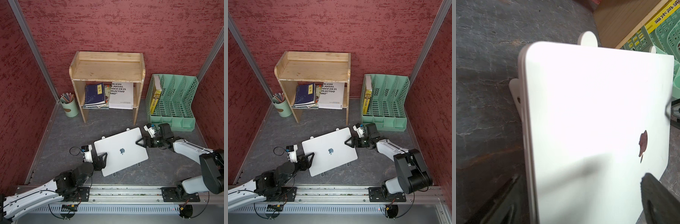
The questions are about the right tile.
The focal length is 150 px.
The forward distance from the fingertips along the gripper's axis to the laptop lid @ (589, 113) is 2.5 centimeters.
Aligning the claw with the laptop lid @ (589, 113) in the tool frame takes 0.5 centimeters to the right and 3.1 centimeters up.
